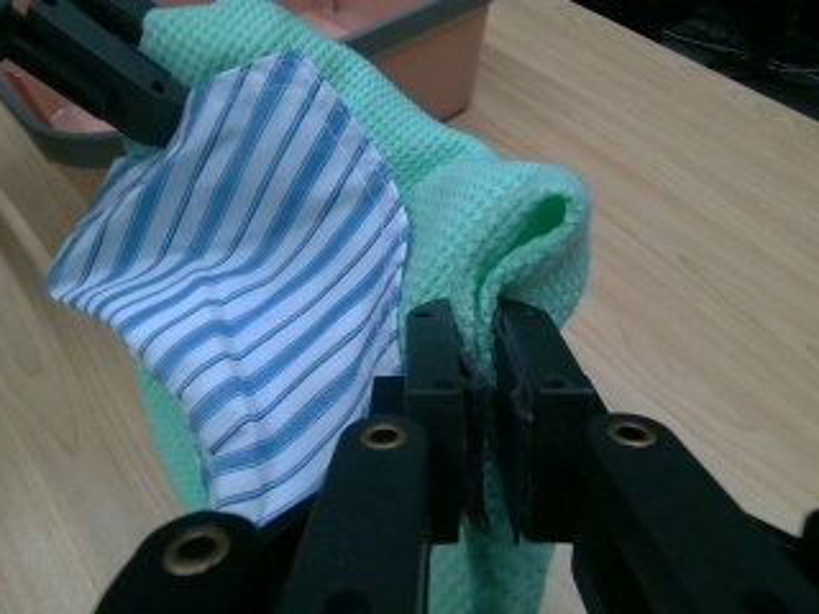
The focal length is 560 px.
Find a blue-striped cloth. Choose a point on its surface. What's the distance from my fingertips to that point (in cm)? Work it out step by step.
Where the fingertips would meet: at (470, 349), depth ≈ 11.2 cm
Blue-striped cloth: at (234, 254), depth ≈ 14.5 cm
Ahead = object depth - fingertip depth = 14.5 - 11.2 = 3.3 cm
Right of the fingertips ≈ -5.9 cm
Down from the fingertips ≈ -2.2 cm
Straight-line distance = sqrt(ahead^2 + right^2 + down^2) = sqrt(3.3^2 + (-5.9)^2 + (-2.2)^2) = 7.1 cm
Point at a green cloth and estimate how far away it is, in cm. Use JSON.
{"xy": [497, 211], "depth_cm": 9.9}
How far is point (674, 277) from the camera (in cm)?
29.6
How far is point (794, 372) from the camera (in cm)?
26.4
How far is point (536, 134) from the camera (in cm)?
36.6
